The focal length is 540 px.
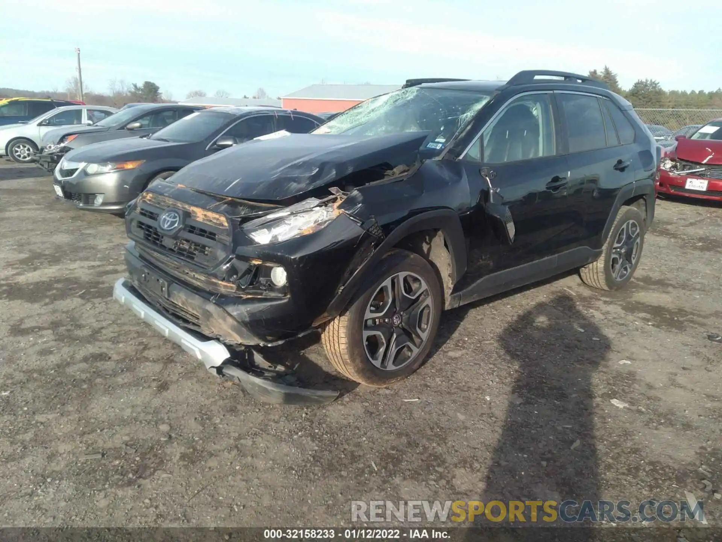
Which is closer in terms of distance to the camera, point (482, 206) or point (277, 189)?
point (277, 189)

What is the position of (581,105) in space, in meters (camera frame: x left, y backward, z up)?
(-1.82, -4.49, 1.36)

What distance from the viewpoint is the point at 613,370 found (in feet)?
12.0

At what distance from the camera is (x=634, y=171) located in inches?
191

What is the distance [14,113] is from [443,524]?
18997 mm

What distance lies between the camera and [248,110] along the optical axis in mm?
8125

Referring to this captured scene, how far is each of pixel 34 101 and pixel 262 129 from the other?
12.9m

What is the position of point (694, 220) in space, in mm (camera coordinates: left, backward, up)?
(-5455, -8883, 827)

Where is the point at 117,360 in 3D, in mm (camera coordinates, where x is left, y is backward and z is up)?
(1588, -3551, -583)

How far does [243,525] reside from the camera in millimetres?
2281

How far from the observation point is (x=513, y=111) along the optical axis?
3865 mm

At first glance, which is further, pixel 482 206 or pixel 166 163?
pixel 166 163

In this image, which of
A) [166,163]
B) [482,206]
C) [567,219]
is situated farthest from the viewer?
[166,163]

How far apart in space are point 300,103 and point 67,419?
56.4m

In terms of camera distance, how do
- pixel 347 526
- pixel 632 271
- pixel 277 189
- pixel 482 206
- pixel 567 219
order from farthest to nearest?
pixel 632 271, pixel 567 219, pixel 482 206, pixel 277 189, pixel 347 526

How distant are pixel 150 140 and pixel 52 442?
5.63 meters

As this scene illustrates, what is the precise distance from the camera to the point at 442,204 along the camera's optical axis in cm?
326

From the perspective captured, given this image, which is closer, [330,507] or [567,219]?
[330,507]

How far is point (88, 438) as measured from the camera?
9.14 ft

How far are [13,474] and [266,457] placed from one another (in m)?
1.15

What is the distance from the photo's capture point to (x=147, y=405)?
10.1 feet

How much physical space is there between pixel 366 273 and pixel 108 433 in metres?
1.58

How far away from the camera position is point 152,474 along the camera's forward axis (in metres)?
2.55
